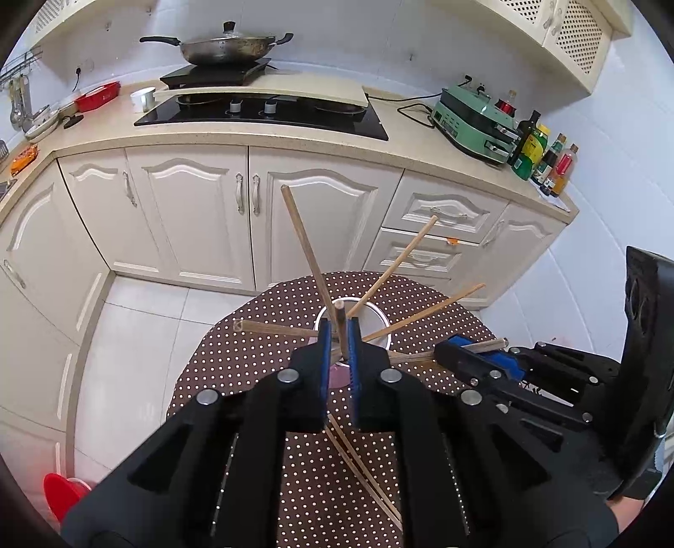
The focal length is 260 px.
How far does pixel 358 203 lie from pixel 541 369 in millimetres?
656

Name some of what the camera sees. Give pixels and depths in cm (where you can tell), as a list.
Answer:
- green appliance (472,122): 66.4 cm
- wok (228,49)
- black hob (261,112): 59.8 cm
- steel utensil cup (371,321): 27.6 cm
- round dotted table (261,363): 31.4 cm

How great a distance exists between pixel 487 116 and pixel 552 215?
1.553ft

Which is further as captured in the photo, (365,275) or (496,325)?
(496,325)

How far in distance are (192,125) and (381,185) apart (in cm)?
53.6

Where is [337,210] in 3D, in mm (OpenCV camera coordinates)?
(-4, -147, 739)

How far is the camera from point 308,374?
80 mm

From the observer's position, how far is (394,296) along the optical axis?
1.407ft

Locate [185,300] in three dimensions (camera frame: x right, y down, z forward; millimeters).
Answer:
(-701, 179, 1030)

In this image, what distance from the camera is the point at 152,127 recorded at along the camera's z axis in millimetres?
506

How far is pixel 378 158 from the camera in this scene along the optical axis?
0.60 meters

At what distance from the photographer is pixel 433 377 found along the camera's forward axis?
345mm

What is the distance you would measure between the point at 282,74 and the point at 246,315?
0.80 metres

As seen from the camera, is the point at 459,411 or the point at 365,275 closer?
the point at 459,411

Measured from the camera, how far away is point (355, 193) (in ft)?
2.28

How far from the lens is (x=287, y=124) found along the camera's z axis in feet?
1.92

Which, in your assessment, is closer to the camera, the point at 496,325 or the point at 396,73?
the point at 396,73

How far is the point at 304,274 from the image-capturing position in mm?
976
